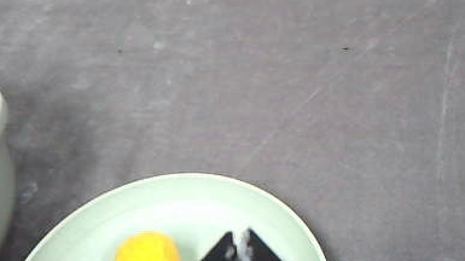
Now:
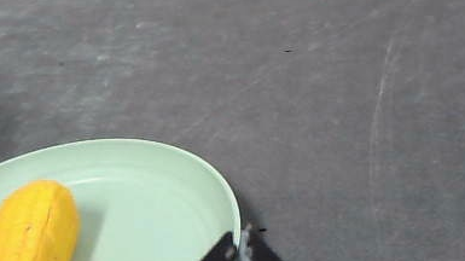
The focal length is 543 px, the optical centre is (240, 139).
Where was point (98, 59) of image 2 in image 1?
[155, 48]
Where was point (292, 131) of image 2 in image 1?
[360, 157]
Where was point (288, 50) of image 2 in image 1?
[346, 47]
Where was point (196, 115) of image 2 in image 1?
[264, 130]
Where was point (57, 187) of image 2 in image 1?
[164, 242]
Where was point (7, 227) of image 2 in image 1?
out of view
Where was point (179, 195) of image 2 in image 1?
[265, 236]
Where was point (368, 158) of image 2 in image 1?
[436, 197]
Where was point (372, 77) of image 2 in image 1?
[434, 92]
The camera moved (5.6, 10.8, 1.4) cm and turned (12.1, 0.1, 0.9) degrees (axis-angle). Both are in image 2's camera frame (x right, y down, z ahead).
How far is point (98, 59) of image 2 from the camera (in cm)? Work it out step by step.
In image 1: (155, 48)
Lens distortion: small
Corrected for the turn = (155, 48) rotated by (-12.1, -0.1, -0.9) degrees = (155, 165)
Shift in y = 165 - 59 = 106 px
Pixels from centre = 165 - 139 = 26 px
Depth = (focal length * move down - pixels from centre * move ahead) / shift = (543 * 10.8 - 26 * 1.4) / 106 = (5864.4 - 36.4) / 106 = 5828 / 106 = 55.0 cm
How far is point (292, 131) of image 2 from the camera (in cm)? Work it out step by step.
In image 1: (360, 157)
Lens distortion: small
Corrected for the turn = (360, 157) rotated by (-12.1, -0.1, -0.9) degrees = (364, 272)
Shift in y = 272 - 131 = 141 px
Pixels from centre = 272 - 139 = 133 px
Depth = (focal length * move down - pixels from centre * move ahead) / shift = (543 * 10.8 - 133 * 1.4) / 141 = (5864.4 - 186.2) / 141 = 5678.2 / 141 = 40.3 cm
